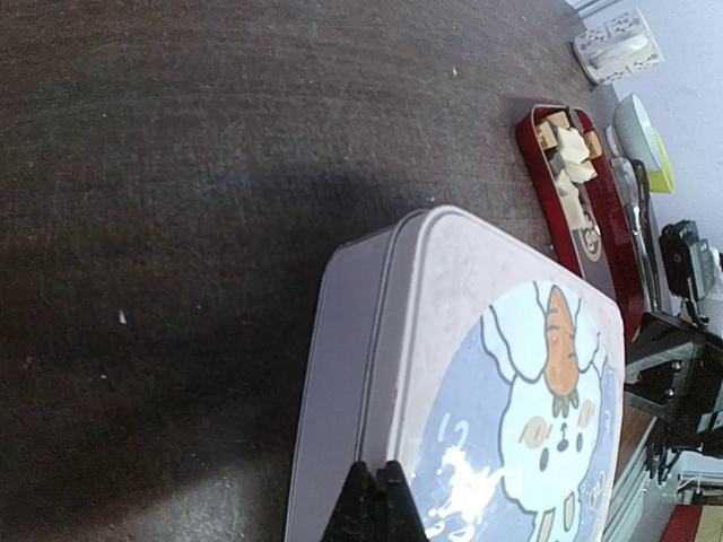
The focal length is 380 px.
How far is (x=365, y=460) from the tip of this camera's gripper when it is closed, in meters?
0.007

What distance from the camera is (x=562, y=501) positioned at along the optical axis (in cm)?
13.9

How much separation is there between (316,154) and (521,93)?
0.231m

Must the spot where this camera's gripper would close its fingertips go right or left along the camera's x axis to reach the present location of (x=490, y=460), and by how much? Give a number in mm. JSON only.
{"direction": "right", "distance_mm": 40}

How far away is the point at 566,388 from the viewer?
0.148 m

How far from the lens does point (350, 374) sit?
11.2 centimetres

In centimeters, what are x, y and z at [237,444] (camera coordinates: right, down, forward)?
(-5.0, 6.1, 12.8)

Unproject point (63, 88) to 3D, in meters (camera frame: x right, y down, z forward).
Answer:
(-0.121, -0.076, 0.102)

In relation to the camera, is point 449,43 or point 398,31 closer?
point 398,31

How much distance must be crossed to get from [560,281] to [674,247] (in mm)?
136

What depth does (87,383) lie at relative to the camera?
3.97 inches

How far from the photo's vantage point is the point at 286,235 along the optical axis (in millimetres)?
152

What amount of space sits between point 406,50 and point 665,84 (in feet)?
2.116

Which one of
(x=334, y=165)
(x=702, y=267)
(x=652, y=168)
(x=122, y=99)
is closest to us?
(x=122, y=99)

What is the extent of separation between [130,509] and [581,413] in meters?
0.194

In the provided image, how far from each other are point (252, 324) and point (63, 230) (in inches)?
3.14

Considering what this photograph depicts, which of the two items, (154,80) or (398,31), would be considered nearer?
(154,80)

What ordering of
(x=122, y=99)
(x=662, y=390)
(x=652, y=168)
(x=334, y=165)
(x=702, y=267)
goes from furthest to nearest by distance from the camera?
(x=652, y=168) → (x=662, y=390) → (x=702, y=267) → (x=334, y=165) → (x=122, y=99)

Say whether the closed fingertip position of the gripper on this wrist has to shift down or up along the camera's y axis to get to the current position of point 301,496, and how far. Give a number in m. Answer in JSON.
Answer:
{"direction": "down", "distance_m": 0.023}

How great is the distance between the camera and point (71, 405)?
9.6 centimetres

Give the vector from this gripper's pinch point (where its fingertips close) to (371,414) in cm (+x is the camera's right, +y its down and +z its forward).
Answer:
(-0.1, -1.6, 0.9)

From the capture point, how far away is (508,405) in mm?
124

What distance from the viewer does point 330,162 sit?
0.553 ft

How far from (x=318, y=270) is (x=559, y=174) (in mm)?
213

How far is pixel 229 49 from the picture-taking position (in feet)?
0.478

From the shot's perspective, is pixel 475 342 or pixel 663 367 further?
pixel 663 367

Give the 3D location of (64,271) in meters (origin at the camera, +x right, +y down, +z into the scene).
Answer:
(-0.105, -0.004, 0.101)
